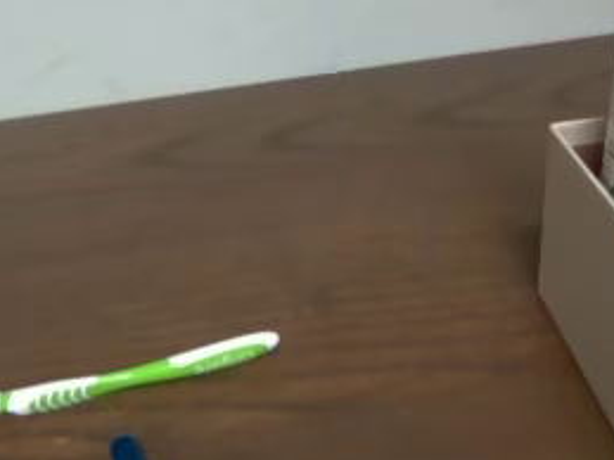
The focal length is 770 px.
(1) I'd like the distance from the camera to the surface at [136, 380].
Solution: 0.35 m
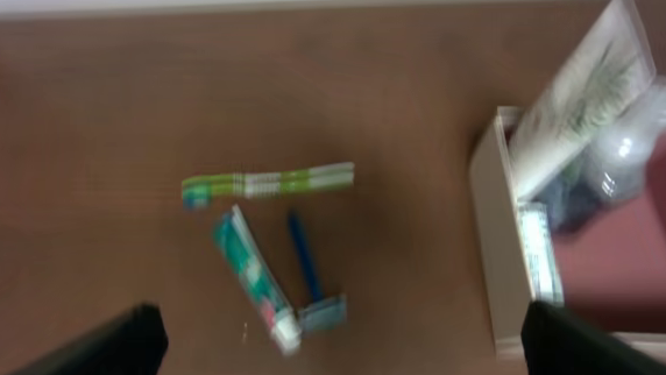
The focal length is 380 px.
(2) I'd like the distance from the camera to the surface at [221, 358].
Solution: 0.34 m
